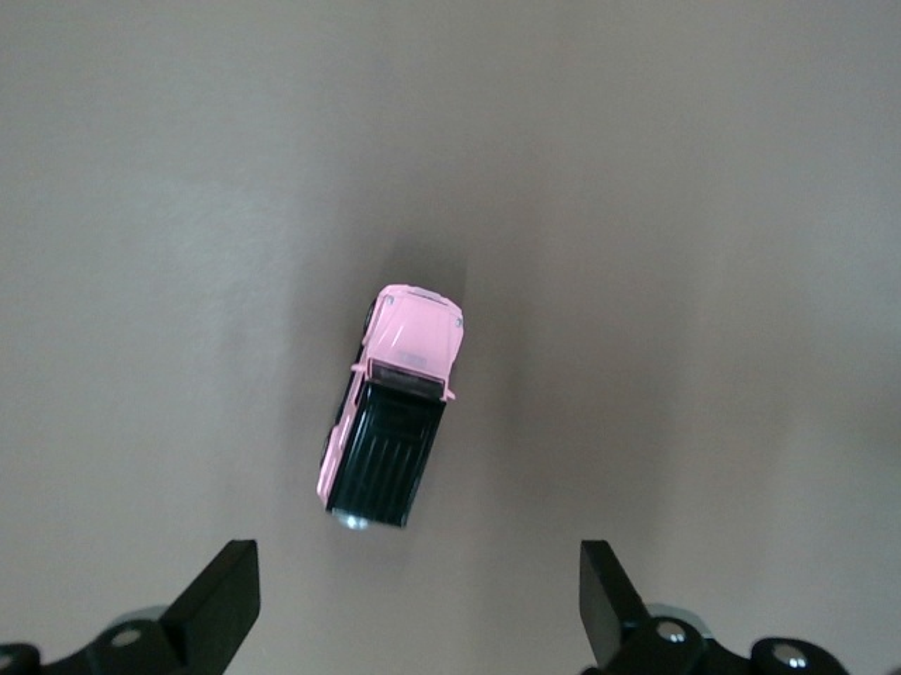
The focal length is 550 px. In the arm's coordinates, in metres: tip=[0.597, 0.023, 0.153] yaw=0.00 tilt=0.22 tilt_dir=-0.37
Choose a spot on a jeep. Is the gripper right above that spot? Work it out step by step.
Jeep: at (392, 428)
Going straight down, the gripper lands at: (387, 431)
Offset right in the picture ~ 0.002 m
Offset up in the picture ~ 0.002 m
Picture right, in the arm's axes = (cos(yaw), sin(yaw)) = (cos(0.00), sin(0.00)) = (1.000, 0.000)
Picture up, in the arm's axes = (-sin(yaw), cos(yaw)) = (0.000, 1.000)
Move = offset right * picture right + offset up * picture up = 0.002 * (1.000, 0.000) + 0.002 * (0.000, 1.000) = (0.002, 0.002) m
Target = tip + move = (0.597, 0.023) + (0.002, 0.002) = (0.599, 0.025) m
Distance to move = sqrt(0.002**2 + 0.002**2) = 0.003 m
Lined up (within 0.02 m)? 0.003 < 0.02, so yes
